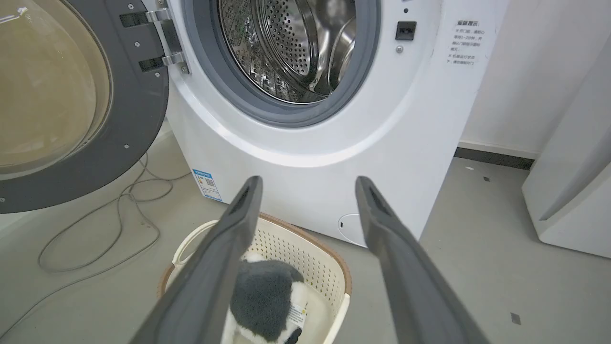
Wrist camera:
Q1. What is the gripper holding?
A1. The gripper isn't holding anything; its fingers are open and empty.

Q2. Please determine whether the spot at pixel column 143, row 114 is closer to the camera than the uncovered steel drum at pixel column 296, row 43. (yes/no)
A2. Yes

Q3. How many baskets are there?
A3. There is one basket.

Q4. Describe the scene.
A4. A white front-loading washing machine stands open on a grey floor, with its metal drum visible. In front of it is a cream basket with a brown rim, holding a dark grey and white fluffy item. A grey cable lies on the floor to the left, and part of another white object stands at the right.

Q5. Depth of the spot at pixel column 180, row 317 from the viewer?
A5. That's 0.054 m.

